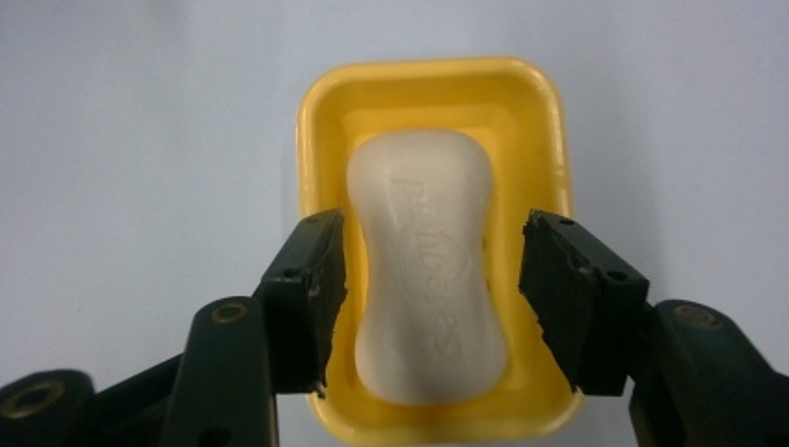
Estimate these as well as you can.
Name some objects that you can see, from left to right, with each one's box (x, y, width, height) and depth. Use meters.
1. yellow soap dish: [298, 58, 284, 387], 0.151 m
2. white soap bar: [348, 130, 158, 274], 0.126 m

